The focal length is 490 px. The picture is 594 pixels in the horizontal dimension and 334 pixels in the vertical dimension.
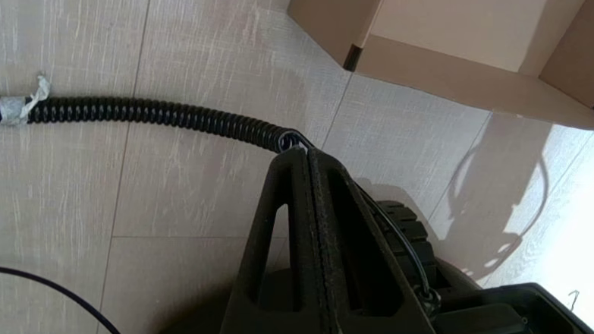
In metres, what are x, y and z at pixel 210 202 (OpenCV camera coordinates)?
(-0.092, 0.036, 0.505)

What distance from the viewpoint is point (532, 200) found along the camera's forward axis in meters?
0.71

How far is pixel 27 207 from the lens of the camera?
0.43m

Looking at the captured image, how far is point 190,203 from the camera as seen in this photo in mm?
497

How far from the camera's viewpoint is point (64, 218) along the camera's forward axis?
0.45 metres

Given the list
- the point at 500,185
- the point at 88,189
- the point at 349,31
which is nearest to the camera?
the point at 349,31

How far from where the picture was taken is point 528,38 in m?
0.53

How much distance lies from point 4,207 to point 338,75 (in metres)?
0.33

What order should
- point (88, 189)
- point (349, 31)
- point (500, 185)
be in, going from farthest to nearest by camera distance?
point (500, 185) → point (88, 189) → point (349, 31)

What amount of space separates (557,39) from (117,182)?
46.8 centimetres

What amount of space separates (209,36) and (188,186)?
152 millimetres

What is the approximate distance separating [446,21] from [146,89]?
28.3cm

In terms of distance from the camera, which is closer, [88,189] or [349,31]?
[349,31]

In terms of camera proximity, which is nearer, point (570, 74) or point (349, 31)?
point (349, 31)

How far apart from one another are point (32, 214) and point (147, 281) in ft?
0.49

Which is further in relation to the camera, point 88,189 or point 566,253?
point 566,253

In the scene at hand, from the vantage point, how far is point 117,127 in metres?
0.42

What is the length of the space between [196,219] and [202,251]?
48 mm

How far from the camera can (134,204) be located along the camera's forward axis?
1.548 ft

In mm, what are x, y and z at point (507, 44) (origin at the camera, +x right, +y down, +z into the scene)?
(208, -123, 523)

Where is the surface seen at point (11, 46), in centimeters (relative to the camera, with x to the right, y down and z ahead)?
(-21.3, -8.9, 35.4)

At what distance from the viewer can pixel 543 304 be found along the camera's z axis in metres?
0.47

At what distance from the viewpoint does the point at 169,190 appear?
47.8 centimetres
